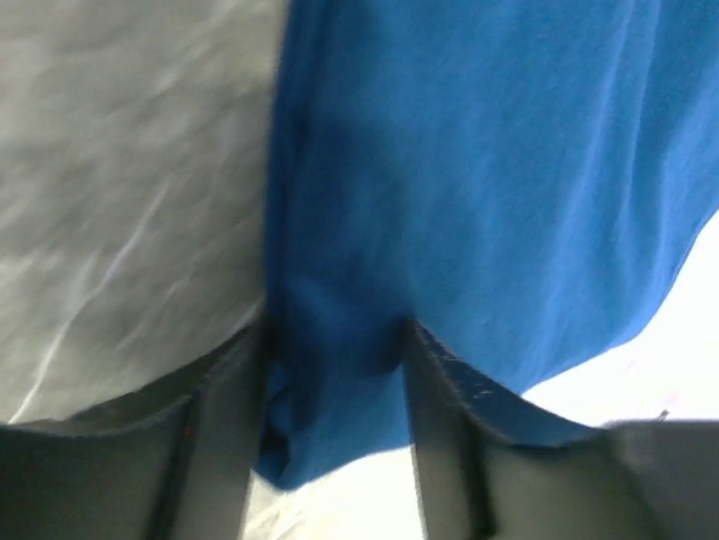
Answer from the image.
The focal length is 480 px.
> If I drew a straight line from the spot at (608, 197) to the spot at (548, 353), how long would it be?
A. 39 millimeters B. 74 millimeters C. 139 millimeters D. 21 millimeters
B.
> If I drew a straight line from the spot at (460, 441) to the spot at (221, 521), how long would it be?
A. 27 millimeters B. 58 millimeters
B.
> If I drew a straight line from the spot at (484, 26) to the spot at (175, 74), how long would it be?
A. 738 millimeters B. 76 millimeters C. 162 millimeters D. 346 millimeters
B.
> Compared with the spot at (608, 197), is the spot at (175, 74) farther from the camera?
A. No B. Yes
A.
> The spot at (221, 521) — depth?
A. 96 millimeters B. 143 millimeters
A.
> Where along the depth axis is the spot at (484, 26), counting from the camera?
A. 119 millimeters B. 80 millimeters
A.
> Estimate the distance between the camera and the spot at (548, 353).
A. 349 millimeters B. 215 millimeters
B.
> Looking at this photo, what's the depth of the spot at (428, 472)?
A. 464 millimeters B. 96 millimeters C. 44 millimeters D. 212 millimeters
B.
